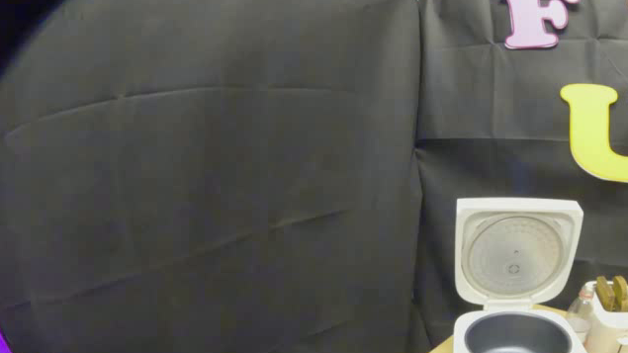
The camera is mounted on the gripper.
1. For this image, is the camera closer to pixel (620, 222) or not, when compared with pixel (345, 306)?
yep
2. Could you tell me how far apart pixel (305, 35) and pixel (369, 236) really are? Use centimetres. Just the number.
78.9
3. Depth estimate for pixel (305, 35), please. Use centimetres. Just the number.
91.5
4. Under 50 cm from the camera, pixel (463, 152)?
nope
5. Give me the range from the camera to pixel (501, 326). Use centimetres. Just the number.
51.7
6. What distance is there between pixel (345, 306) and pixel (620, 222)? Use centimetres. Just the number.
94.8
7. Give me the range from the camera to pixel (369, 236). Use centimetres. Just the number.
103.2
